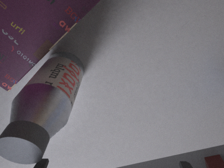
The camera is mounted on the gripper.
**Question:** The bottle at 41,108 - right of the hand or not?
**Answer:** no

**Question:** would 28 millimeters of forward travel leave the gripper short of the bottle at 41,108
**Answer:** no

**Question:** What vertical jog, in the end effector's frame, puts the fingertips in line with the bottle at 41,108?
**Answer:** Target offset 37 millimeters up.

